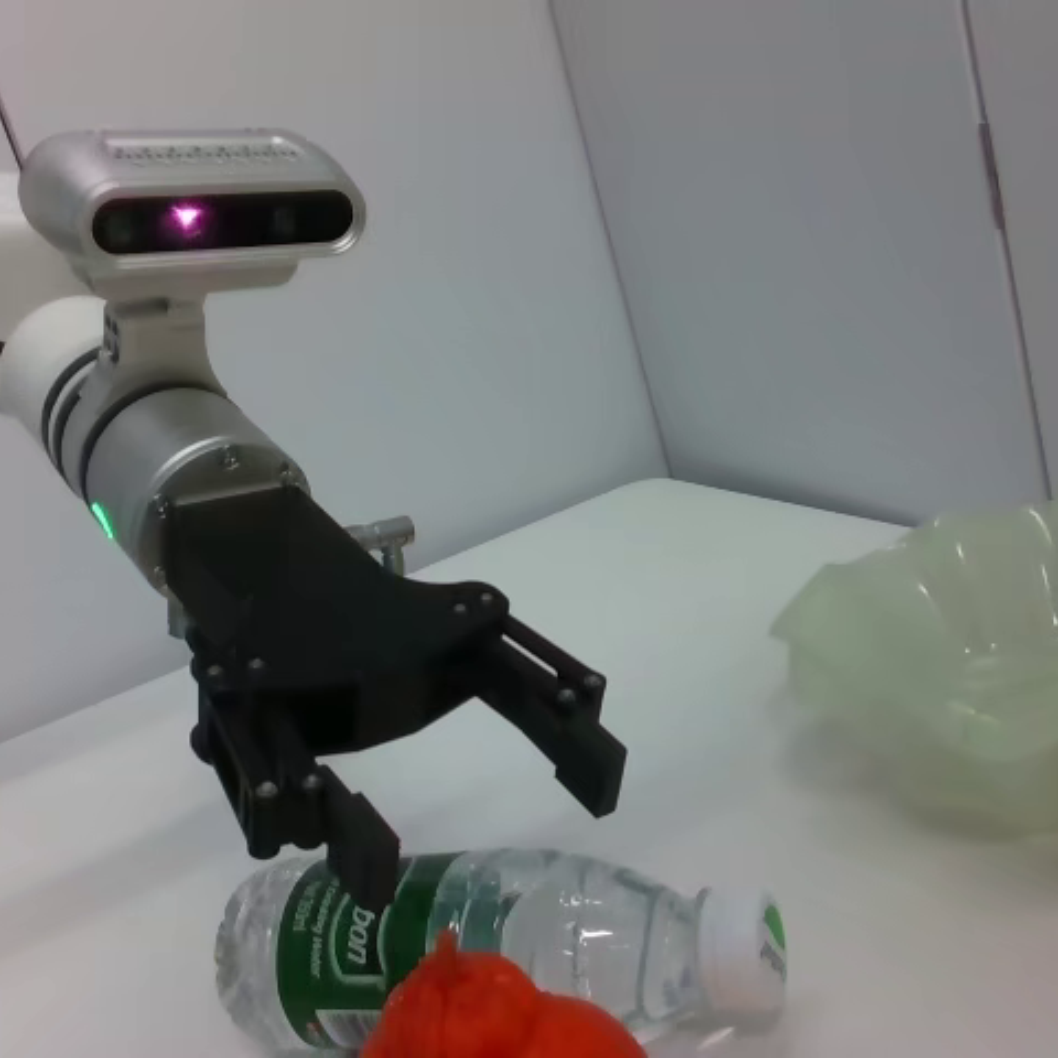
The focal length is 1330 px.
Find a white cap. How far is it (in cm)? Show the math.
Pixel: (741, 926)
Edge pixels: (699, 953), (785, 953)
Size in pixels = 785 − 699 = 86 px
True size ≈ 2.4 cm
Depth = focal length × true size ÷ size in pixels = 1330 × 2.4 ÷ 86 = 37.1 cm
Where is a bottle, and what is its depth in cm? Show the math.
Pixel: (309, 964)
Edge pixels: (216, 959), (784, 937)
Size in pixels = √((784 − 216)² + (959 − 937)²) = 568 px
True size ≈ 17.3 cm
Depth = focal length × true size ÷ size in pixels = 1330 × 17.3 ÷ 568 = 40.5 cm
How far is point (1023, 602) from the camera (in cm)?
57.2
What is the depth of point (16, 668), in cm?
85.0
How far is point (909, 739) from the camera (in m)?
0.456
